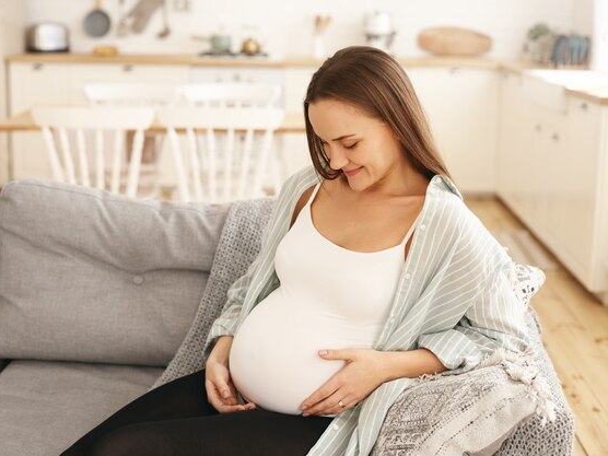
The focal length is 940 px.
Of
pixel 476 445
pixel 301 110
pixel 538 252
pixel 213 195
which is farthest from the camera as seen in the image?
pixel 301 110

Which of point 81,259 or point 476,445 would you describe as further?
point 81,259

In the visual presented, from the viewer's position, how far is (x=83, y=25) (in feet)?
21.7

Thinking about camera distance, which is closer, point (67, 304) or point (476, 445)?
point (476, 445)

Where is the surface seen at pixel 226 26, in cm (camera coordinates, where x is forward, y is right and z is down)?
(662, -54, -142)

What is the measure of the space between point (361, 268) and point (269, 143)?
222cm

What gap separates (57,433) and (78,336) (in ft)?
1.09

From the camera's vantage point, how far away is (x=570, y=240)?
4.40 m

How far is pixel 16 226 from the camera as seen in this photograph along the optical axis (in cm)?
226

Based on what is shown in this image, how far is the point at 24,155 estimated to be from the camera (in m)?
6.21

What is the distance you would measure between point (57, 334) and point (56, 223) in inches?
10.4

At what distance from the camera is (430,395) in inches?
62.6

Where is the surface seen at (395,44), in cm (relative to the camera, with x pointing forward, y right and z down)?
(665, 65, -130)

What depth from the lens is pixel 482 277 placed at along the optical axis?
167 centimetres

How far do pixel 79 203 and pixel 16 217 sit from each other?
150 mm

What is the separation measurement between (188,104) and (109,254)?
260cm

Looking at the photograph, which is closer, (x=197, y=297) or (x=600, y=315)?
(x=197, y=297)

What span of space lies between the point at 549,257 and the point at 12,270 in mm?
3242

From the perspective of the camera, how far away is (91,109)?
3736 millimetres

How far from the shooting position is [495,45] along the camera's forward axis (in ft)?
21.7

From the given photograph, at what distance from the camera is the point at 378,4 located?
6579 mm

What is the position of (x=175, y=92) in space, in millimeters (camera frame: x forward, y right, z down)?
(4666, -639, -674)

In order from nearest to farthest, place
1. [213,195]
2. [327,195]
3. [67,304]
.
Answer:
[327,195] < [67,304] < [213,195]
